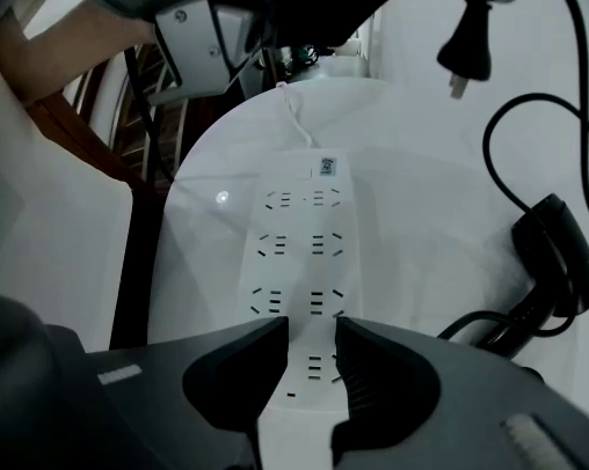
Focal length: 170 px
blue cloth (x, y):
can't see any blue cloth
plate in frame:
no
